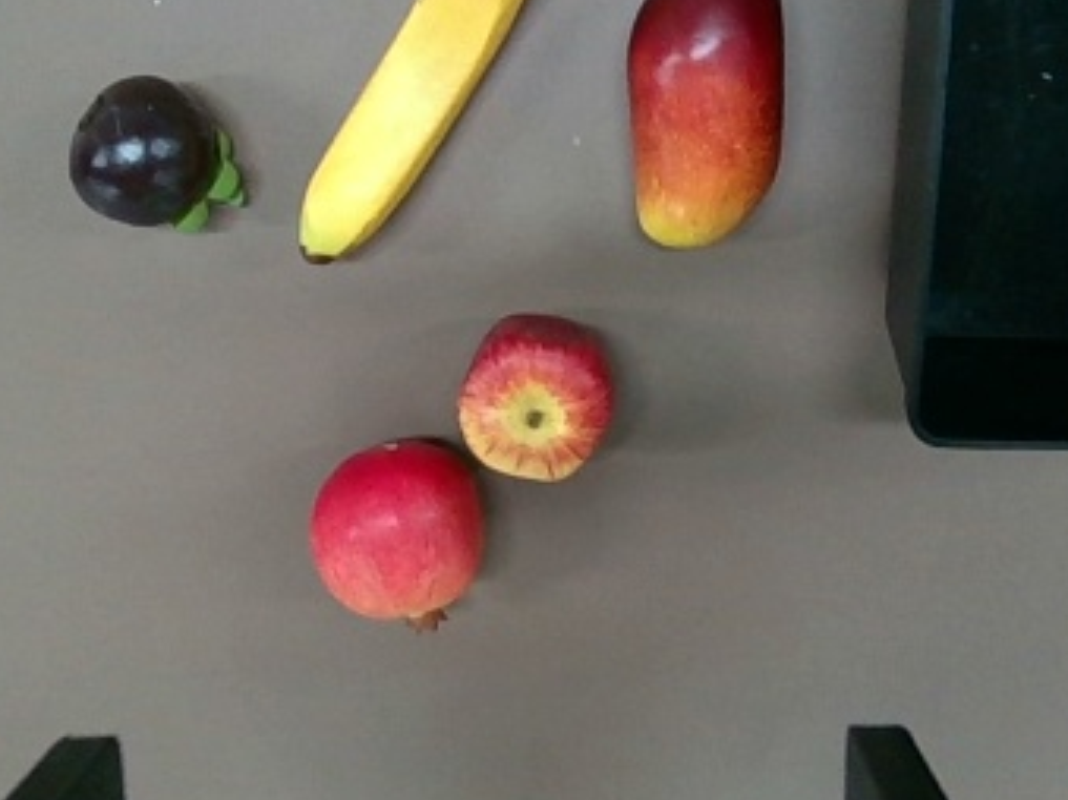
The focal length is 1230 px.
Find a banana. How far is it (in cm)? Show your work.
Pixel: (426, 64)
Opposite edges: (389, 46), (477, 87)
Span in pixels = sqrt((477 - 389)^2 + (87 - 46)^2) = 97 px
Actual span ≈ 4.0 cm
Distance from the camera = focal length * actual span / span in pixels = 1230 * 4.0 / 97 = 50.7 cm
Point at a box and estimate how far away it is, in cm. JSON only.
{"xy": [930, 159], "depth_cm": 43.9}
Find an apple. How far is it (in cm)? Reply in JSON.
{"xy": [534, 401], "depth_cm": 50.7}
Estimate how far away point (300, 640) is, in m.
0.612
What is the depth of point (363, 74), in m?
0.537
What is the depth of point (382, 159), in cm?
50.7
